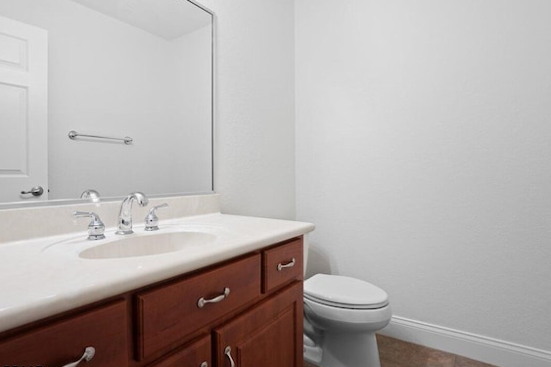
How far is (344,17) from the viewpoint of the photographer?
2.02m

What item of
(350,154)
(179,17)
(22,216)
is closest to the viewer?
(22,216)

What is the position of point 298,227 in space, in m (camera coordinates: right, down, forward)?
(0.09, 0.17, 1.11)

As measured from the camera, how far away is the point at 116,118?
118 centimetres

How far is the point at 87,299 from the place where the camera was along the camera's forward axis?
51 cm

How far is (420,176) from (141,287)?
166 cm

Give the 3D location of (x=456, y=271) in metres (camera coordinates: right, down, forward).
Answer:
(1.03, 0.50, 1.68)

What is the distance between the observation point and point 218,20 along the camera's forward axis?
158cm

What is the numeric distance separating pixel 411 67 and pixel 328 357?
1739 millimetres

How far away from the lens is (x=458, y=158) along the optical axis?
166cm

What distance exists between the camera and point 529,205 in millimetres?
1496

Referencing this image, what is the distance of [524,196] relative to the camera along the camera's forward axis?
1507 millimetres

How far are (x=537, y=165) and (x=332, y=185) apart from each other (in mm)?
1107

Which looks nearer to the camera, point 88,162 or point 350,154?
point 88,162

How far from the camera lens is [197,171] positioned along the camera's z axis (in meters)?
1.49

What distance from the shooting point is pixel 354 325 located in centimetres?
141

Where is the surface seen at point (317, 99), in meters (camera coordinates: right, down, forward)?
(0.31, -0.61, 2.15)

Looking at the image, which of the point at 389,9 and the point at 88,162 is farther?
the point at 389,9

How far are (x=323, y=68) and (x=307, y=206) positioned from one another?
1002mm

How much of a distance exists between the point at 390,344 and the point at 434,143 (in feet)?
4.07

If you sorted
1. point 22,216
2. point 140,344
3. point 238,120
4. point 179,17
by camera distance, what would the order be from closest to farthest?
point 140,344 < point 22,216 < point 179,17 < point 238,120

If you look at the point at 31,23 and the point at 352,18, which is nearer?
the point at 31,23

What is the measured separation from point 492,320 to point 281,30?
7.25 ft
